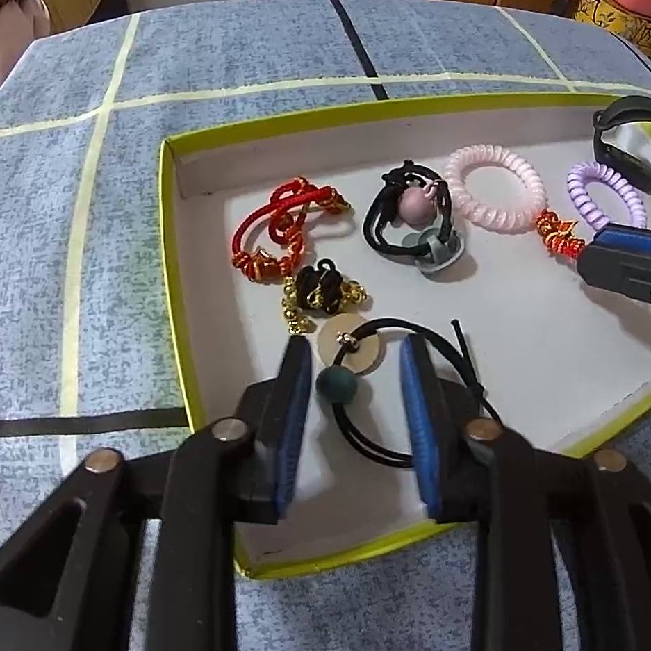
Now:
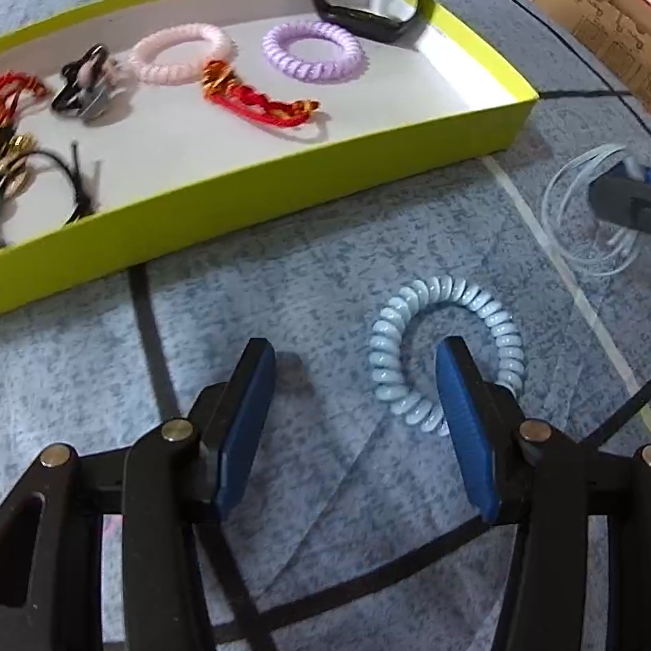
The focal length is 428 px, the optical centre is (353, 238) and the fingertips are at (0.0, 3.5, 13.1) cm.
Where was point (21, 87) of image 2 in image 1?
[310, 201]
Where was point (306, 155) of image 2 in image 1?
out of view
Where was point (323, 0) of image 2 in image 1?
[598, 136]
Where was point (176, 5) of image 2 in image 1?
[472, 121]
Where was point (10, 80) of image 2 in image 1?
[300, 193]
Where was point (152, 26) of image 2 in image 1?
[451, 141]
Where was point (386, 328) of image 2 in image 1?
out of view
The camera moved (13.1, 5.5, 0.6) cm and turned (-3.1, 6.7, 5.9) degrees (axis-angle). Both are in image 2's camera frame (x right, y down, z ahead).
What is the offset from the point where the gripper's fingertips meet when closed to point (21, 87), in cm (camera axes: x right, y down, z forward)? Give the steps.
Same point in image 1: (310, 201)
Lens distortion: too large to triangulate
Depth by eye: about 15.6 cm
Right of the camera: about -16.6 cm
Down from the camera: about -7.5 cm
Offset = (right, down, depth) - fingertips = (-16.6, -7.5, 15.6) - (0.0, 3.5, 13.1) = (-16.6, -11.0, 2.5) cm
Is that point where the fingertips would close? no
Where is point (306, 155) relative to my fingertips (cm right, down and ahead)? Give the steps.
Same point in image 1: out of view, so can't triangulate
Depth by eye: about 12.8 cm
Right of the camera = (x - centre x) * depth / focal length = (306 - 353) * 12.8 / 428 = -1.4 cm
Down from the camera = (y - centre y) * depth / focal length = (155 - 238) * 12.8 / 428 = -2.5 cm
Offset = (right, down, depth) - fingertips = (-1.4, -2.5, 12.8) - (0.0, 3.5, 13.1) = (-1.4, -6.0, -0.3) cm
Is that point where the fingertips would close? no
